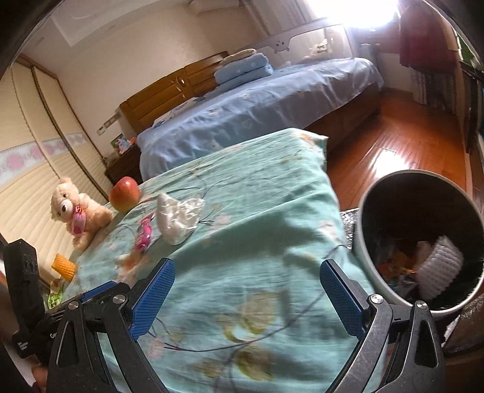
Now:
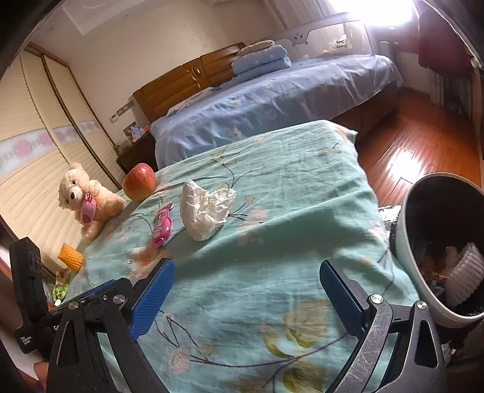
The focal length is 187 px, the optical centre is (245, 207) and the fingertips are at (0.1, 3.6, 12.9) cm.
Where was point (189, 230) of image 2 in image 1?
[164, 236]
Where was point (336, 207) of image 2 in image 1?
[287, 210]
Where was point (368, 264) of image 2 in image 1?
[312, 260]
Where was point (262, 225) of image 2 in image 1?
[222, 229]
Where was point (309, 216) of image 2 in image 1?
[261, 220]
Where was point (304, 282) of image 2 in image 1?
[257, 277]
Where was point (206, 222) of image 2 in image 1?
[178, 229]
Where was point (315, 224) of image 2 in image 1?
[267, 226]
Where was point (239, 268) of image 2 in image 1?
[204, 267]
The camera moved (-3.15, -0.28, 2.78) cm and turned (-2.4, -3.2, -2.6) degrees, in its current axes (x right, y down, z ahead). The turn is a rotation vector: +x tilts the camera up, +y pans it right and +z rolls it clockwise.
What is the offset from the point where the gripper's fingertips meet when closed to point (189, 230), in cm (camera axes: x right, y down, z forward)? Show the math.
In image 1: (164, 236)
Lens distortion: too large to triangulate
Depth ≈ 21.0 cm
Right of the camera ≈ -6.6 cm
Down from the camera ≈ 2.6 cm
From the fingertips = (right, down, depth) − fingertips = (-6.6, 2.6, 21.0) − (0.1, 3.6, 12.9) = (-6.7, -1.0, 8.1) cm
Would the fingertips close on that exact spot? no
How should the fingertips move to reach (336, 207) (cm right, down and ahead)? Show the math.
In image 1: (287, 210)
Lens distortion: too large to triangulate
Depth ≈ 16.2 cm
Right of the camera ≈ 8.6 cm
Down from the camera ≈ 0.0 cm
From the fingertips = (right, down, depth) − fingertips = (8.6, 0.0, 16.2) − (0.1, 3.6, 12.9) = (8.5, -3.6, 3.3) cm
Would the fingertips close on that exact spot? no
